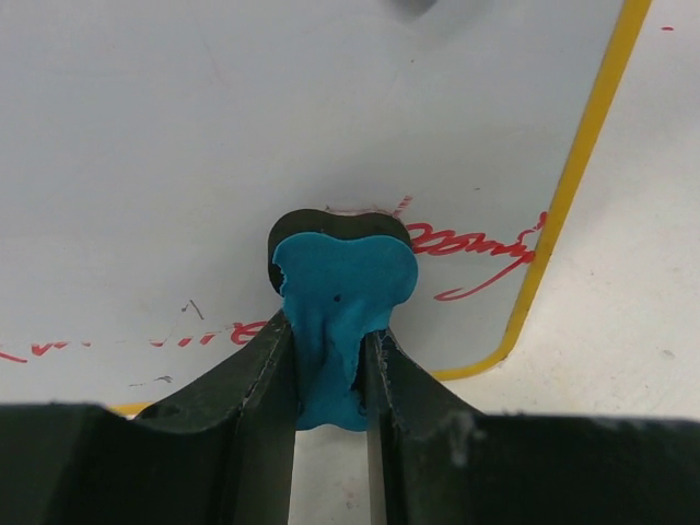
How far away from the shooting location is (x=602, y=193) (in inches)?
9.30

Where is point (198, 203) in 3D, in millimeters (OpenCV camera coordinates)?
(-40, -15, 124)

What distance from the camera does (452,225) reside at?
0.447 ft

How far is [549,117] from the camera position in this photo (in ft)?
0.382

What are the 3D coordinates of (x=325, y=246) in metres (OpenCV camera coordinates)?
(-0.006, -0.004, 0.114)

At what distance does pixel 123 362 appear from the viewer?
15.8 centimetres

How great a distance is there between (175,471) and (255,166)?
0.082 metres

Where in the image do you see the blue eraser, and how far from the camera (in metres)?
(341,287), 0.119 metres

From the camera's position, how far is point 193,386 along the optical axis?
0.087 metres

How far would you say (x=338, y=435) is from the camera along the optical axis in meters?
0.184

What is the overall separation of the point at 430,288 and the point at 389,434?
8.6 cm

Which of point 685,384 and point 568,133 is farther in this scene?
point 685,384

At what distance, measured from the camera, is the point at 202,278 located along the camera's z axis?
0.141 meters

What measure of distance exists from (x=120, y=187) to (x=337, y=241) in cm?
5.7

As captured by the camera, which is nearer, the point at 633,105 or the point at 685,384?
the point at 685,384

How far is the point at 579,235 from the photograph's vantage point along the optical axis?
225 mm

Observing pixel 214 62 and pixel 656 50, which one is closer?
pixel 214 62

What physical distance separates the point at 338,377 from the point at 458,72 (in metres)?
0.083
